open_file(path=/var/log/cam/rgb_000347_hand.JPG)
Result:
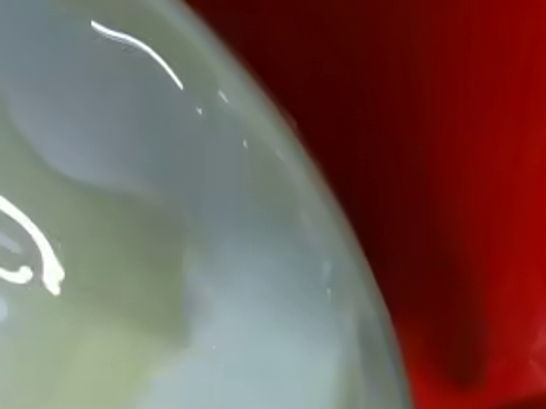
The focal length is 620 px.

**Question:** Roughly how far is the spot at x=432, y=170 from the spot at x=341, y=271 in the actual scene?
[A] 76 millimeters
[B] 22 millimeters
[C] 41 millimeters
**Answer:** B

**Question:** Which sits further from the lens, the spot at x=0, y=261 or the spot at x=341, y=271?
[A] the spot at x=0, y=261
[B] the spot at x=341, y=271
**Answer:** A

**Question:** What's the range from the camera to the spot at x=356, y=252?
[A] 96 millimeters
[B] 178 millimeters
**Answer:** A

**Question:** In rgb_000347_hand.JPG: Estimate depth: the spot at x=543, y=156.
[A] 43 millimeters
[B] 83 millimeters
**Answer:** B

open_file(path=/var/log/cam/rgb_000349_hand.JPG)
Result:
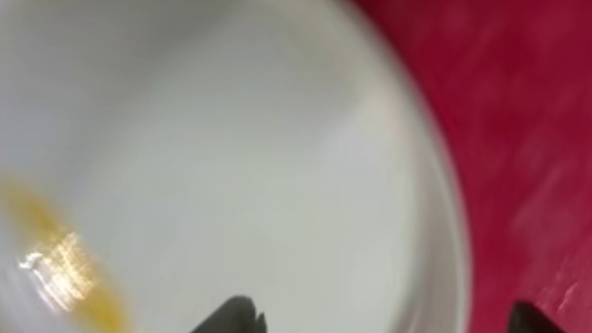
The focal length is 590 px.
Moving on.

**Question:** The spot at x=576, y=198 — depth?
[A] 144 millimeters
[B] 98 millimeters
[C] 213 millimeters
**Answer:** A

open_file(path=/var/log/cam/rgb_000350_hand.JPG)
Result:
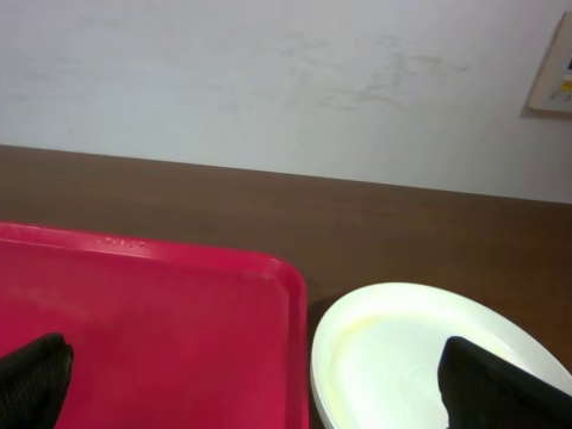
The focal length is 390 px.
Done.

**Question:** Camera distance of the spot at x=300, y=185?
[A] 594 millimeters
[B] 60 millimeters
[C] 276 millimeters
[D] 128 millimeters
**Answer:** A

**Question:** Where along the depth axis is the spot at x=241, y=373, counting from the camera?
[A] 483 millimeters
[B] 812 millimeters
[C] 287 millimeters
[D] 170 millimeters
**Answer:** C

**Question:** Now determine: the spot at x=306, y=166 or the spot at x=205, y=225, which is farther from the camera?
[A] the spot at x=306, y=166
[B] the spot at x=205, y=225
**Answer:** A

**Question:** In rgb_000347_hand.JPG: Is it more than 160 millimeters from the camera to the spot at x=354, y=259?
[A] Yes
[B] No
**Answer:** B

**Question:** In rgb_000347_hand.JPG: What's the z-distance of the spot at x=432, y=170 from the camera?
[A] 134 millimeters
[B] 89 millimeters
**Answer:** B

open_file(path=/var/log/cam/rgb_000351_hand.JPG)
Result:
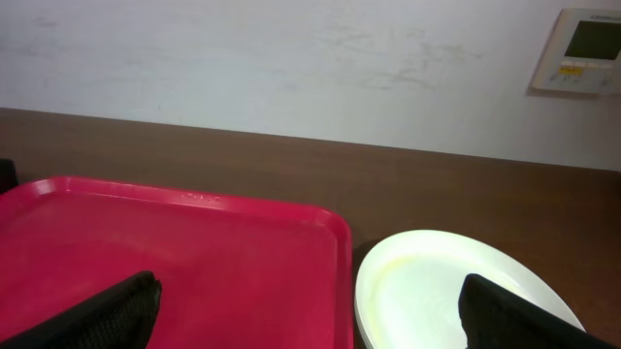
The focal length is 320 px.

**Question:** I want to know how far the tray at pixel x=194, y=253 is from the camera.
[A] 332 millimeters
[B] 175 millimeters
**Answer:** A

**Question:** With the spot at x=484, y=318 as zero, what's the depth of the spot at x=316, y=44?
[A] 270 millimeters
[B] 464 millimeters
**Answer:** B

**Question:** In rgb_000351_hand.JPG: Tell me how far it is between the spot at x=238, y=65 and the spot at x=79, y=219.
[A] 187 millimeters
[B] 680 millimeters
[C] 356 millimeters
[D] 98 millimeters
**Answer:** C

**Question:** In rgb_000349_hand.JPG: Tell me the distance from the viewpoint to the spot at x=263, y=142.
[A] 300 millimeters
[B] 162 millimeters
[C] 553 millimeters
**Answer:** B

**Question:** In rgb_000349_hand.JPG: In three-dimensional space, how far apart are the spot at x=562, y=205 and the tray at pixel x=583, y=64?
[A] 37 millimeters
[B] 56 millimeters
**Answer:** A

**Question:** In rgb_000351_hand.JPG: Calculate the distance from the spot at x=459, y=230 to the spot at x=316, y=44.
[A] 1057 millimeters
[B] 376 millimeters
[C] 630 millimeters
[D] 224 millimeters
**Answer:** B

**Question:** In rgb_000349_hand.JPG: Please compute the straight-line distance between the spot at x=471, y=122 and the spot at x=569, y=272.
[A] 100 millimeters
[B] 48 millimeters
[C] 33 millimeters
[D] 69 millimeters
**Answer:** B

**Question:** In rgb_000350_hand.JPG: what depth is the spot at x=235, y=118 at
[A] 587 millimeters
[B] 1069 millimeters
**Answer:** A

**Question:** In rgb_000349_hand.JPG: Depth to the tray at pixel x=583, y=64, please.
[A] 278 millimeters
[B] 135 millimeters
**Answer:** B

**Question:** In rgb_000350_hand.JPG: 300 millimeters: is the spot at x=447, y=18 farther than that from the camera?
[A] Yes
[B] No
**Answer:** A

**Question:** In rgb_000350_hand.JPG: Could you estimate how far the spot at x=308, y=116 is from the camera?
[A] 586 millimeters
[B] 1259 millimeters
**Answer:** A

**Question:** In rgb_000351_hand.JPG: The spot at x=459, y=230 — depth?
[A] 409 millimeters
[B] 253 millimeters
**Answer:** A

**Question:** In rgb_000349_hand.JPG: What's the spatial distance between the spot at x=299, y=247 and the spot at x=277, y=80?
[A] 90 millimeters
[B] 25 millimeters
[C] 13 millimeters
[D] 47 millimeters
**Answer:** D

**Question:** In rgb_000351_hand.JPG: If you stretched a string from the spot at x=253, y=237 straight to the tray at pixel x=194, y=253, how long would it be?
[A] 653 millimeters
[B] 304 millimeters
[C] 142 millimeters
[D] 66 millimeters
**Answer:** D

